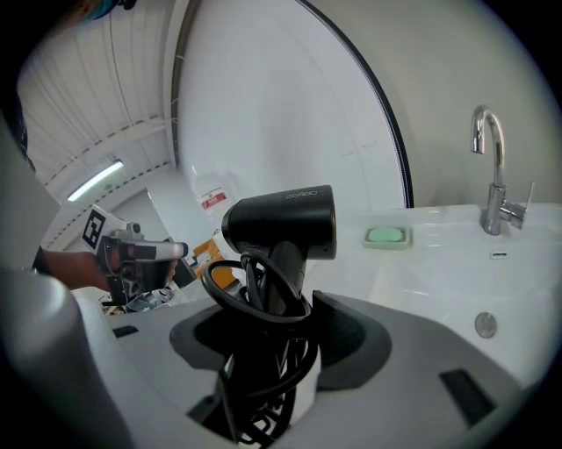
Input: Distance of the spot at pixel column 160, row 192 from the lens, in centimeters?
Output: Its depth is about 236.2 centimeters.
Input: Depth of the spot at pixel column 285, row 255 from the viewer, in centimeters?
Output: About 10.6 centimeters from the camera.
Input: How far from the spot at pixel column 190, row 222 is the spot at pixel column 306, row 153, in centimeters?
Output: Best guess: 316.7 centimeters.
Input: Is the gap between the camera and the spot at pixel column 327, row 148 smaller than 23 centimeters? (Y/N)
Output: N.
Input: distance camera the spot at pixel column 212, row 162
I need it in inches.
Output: About 42.7 inches.
